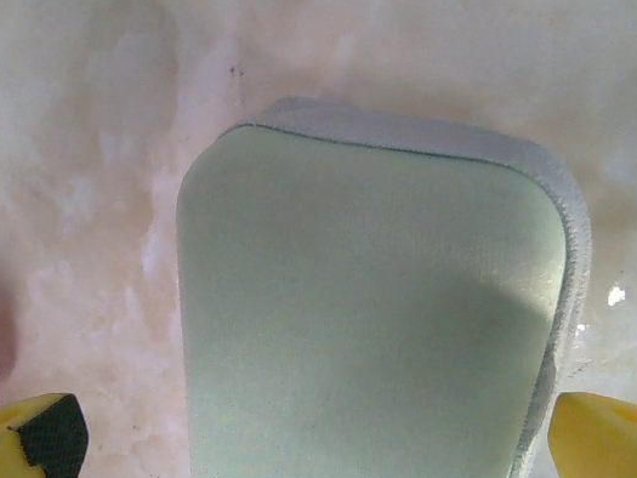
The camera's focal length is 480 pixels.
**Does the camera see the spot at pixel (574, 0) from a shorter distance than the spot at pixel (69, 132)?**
Yes

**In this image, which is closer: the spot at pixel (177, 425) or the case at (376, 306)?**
case at (376, 306)

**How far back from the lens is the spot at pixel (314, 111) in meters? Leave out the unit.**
0.121

